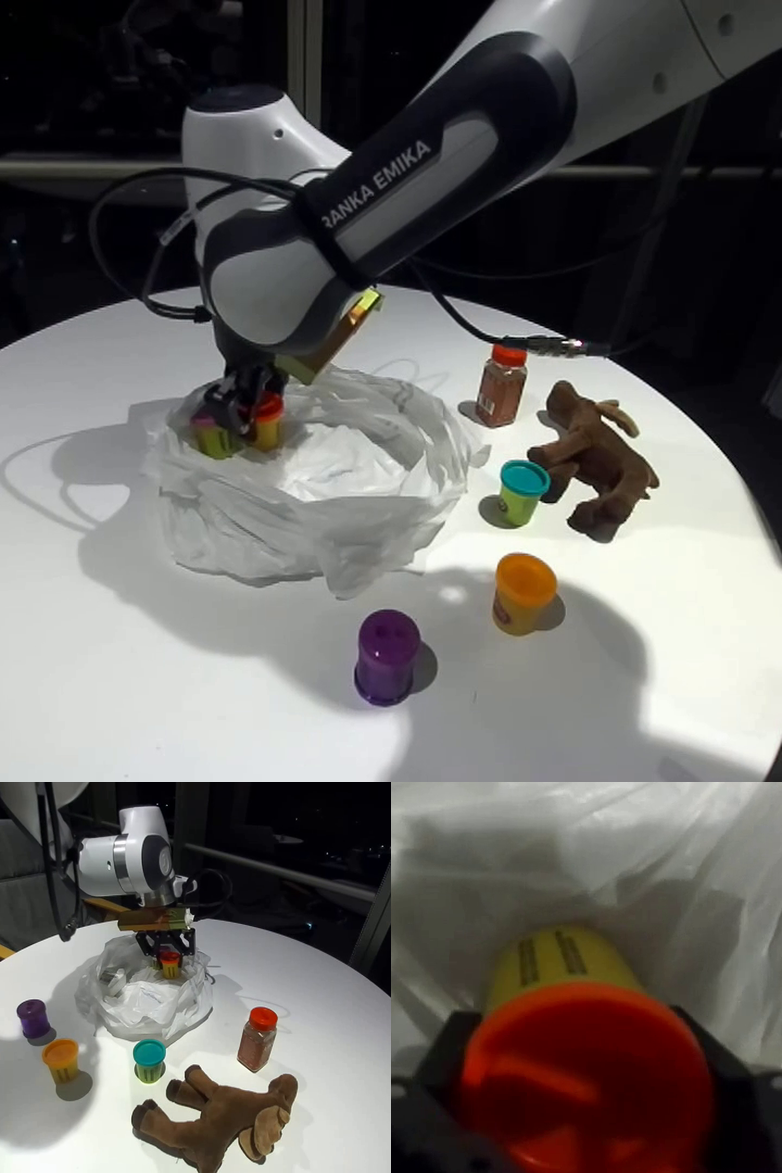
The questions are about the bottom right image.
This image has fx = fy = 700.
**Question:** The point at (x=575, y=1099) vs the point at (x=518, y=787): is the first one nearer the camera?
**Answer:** Yes

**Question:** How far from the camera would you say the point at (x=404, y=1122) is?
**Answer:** 0.111 m

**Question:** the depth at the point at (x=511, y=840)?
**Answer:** 0.170 m

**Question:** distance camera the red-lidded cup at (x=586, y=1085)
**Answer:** 0.140 m

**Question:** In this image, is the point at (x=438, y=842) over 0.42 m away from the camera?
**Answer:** No

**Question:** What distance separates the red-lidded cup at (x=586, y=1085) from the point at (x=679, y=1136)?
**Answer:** 0.020 m

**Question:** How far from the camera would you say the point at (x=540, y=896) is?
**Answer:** 0.176 m

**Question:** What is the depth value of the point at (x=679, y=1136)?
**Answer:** 0.142 m

